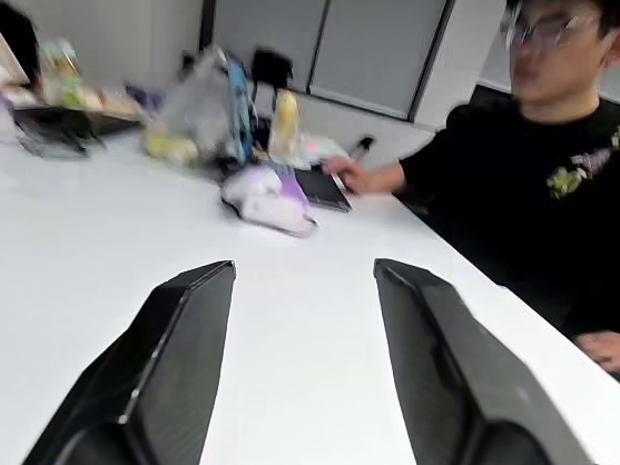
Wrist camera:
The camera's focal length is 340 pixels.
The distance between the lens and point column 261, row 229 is 54.3 centimetres.
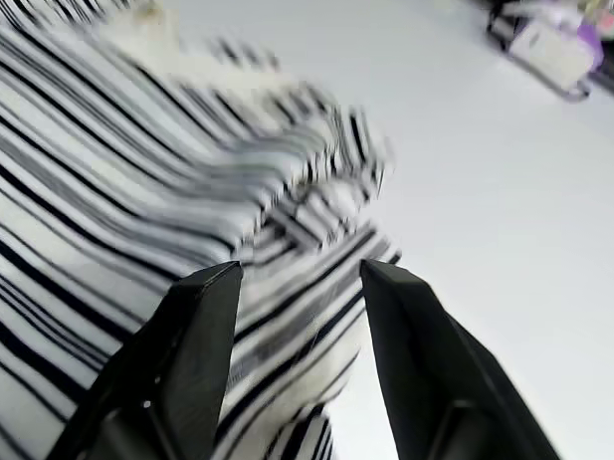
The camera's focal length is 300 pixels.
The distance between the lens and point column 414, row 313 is 6.5 centimetres.
